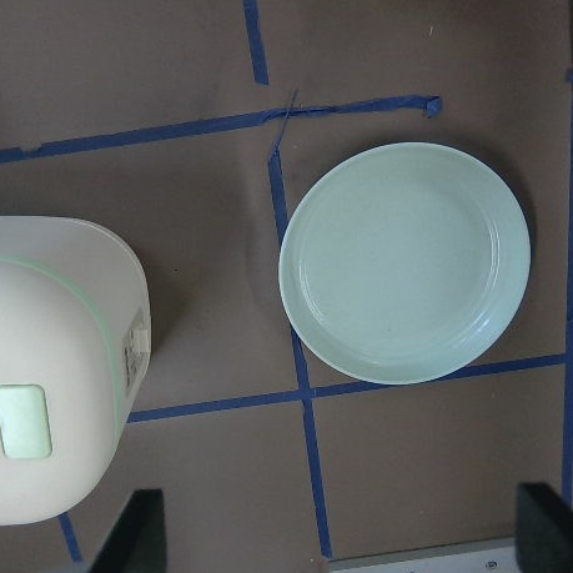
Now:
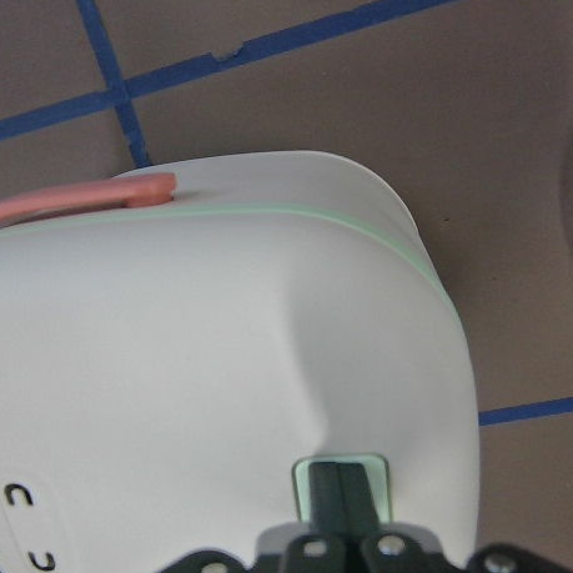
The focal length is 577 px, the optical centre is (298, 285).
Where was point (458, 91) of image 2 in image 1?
[181, 191]
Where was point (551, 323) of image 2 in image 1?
[244, 344]
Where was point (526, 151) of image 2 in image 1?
[224, 233]
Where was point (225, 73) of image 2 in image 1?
[29, 160]
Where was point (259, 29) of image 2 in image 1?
[53, 137]
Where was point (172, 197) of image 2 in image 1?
out of view
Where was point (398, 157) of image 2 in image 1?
[144, 228]
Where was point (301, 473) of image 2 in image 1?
[0, 395]
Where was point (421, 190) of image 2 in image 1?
[159, 250]
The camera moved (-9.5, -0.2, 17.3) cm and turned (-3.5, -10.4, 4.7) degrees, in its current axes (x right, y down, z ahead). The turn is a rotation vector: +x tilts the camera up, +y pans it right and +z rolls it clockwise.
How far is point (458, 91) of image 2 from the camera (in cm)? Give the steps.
Match in image 1: (181, 191)
Lens distortion: small
Corrected for the turn = (181, 191) rotated by (3.5, 10.4, -4.7) degrees = (278, 162)
Disparity in x = 278 - 458 = -180 px
Pixels from centre = 278 - 298 = -20 px
Depth = (focal length * move right - pixels from centre * move ahead) / disparity = (577 * (-9.5) - (-20) * 17.3) / (-180) = (-5481.5 - (-346)) / (-180) = -5135.5 / (-180) = 28.5 cm
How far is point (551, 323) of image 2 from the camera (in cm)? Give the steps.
Match in image 1: (244, 344)
Lens distortion: small
Corrected for the turn = (244, 344) rotated by (3.5, 10.4, -4.7) degrees = (353, 308)
Disparity in x = 353 - 551 = -198 px
Pixels from centre = 353 - 298 = 55 px
Depth = (focal length * move right - pixels from centre * move ahead) / disparity = (577 * (-9.5) - 55 * 17.3) / (-198) = (-5481.5 - 951.5) / (-198) = -6433 / (-198) = 32.5 cm
